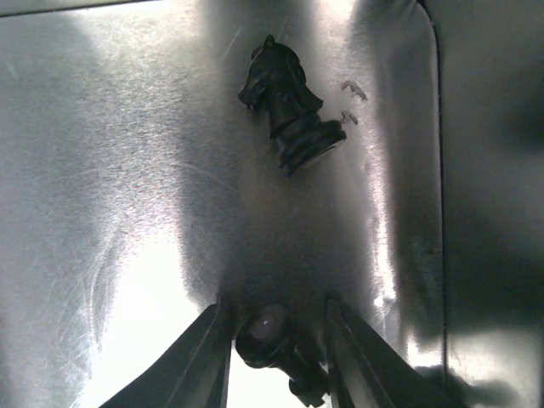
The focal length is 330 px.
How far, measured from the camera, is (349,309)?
0.285 ft

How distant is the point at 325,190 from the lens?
91mm

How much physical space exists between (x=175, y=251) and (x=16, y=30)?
71mm

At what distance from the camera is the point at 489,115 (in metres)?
0.08

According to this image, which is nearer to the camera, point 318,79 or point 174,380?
point 174,380

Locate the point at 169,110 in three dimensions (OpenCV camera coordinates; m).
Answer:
(-0.026, -0.025, 0.088)

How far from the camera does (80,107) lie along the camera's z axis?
8.8 cm

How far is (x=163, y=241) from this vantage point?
0.311 ft

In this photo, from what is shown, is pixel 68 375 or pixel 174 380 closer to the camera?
pixel 174 380

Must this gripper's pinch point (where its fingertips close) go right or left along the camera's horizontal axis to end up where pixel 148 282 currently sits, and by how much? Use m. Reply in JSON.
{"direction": "left", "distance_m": 0.038}

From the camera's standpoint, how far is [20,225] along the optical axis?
9.4 centimetres

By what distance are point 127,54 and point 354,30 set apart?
0.06m

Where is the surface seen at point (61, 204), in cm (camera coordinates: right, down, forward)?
(-5.8, 0.0, 9.3)

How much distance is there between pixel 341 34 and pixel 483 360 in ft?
0.32

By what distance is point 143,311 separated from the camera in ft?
0.32

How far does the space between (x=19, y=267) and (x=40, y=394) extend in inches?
1.67

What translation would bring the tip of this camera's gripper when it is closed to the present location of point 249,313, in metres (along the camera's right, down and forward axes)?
(-0.008, -0.002, 0.001)

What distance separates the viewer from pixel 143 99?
0.09 metres

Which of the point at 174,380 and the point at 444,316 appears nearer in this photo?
the point at 174,380

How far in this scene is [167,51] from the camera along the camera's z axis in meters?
0.09

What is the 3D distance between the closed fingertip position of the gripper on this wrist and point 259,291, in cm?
1.0

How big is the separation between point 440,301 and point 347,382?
4.0 centimetres

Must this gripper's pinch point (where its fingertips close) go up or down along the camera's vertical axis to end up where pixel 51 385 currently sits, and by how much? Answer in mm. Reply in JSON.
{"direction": "down", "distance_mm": 23}

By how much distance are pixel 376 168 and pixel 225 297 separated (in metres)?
0.06

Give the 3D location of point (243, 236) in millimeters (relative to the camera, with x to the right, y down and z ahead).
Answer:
(-7, 9, 94)
